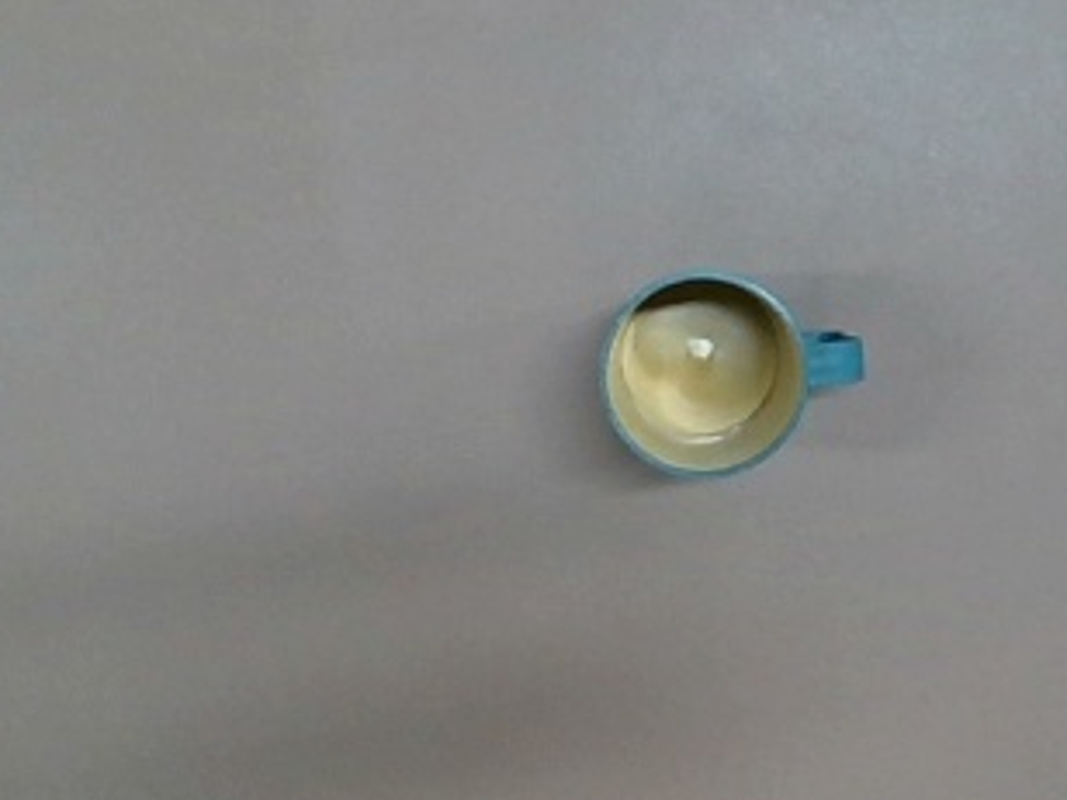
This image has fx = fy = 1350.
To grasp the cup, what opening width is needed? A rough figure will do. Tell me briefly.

9 centimeters wide.

